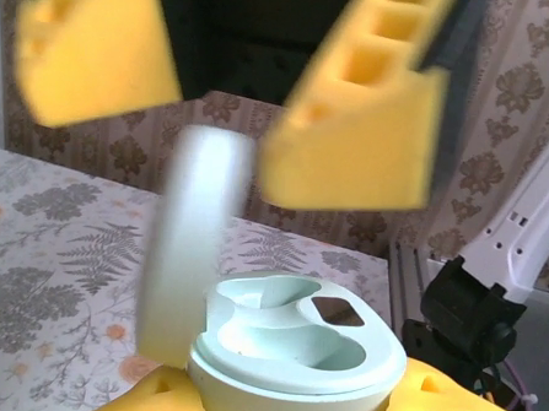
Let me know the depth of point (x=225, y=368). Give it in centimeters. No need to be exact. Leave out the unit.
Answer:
7
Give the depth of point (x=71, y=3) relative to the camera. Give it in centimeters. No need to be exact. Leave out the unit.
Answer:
14
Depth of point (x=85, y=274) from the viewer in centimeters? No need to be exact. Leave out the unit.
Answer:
56
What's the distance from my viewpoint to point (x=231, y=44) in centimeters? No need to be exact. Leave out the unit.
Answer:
18
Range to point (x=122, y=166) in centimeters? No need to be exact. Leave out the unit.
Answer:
84
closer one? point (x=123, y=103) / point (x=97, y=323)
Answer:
point (x=123, y=103)
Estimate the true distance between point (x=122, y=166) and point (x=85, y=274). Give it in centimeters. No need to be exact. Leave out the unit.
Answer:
32
